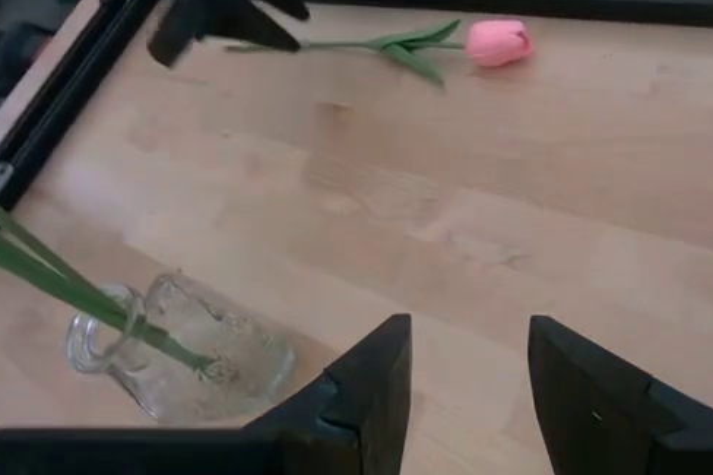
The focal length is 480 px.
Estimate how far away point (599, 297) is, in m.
0.275
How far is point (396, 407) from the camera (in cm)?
8.0
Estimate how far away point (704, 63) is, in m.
0.305
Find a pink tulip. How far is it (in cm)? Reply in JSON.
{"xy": [500, 44], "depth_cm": 35.1}
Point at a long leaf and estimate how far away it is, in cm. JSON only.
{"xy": [392, 50], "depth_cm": 41.2}
